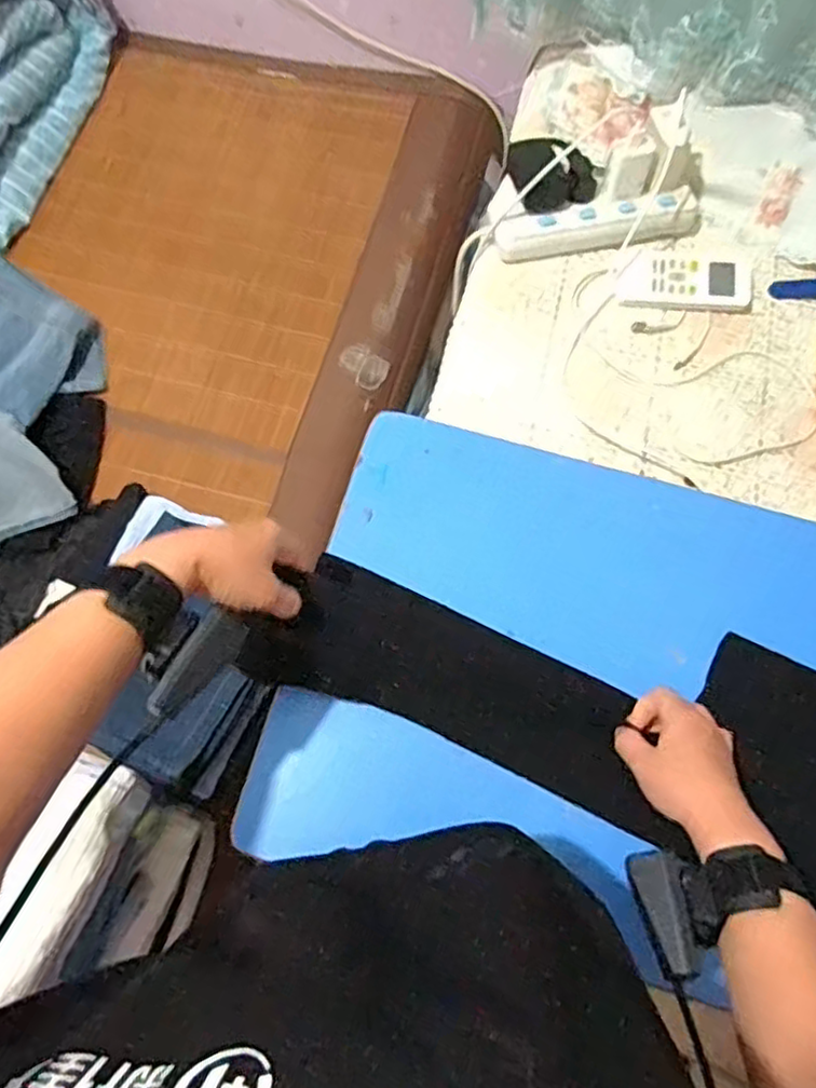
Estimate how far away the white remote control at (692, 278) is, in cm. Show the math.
Edge pixels: (619, 279), (753, 285)
Physical size across the view ~ 13.6 cm
Apparent size = sqrt((753 - 619)**2 + (285 - 279)**2) = 134 px
Focal length ~ 700 px
Distance from the camera = focal length * physical size / apparent size = 700 * 13.6 / 134 = 71.0 cm
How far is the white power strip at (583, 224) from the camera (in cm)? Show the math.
Edge pixels: (492, 243), (698, 210)
Physical size across the view ~ 21.5 cm
Apparent size = sqrt((698 - 492)**2 + (243 - 210)**2) = 209 px
Distance from the camera = focal length * physical size / apparent size = 700 * 21.5 / 209 = 72.0 cm
